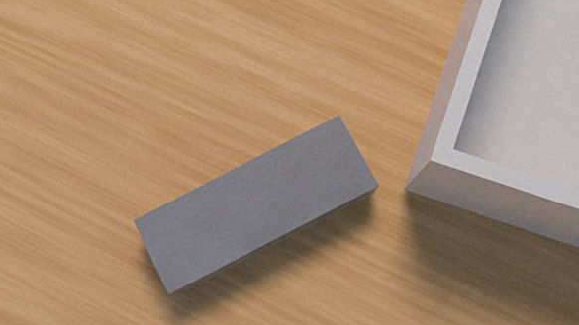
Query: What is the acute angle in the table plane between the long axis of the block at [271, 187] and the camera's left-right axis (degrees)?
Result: 28
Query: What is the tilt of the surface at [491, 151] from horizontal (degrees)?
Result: 0
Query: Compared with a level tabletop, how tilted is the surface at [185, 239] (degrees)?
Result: 0
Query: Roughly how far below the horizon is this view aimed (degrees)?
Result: 78
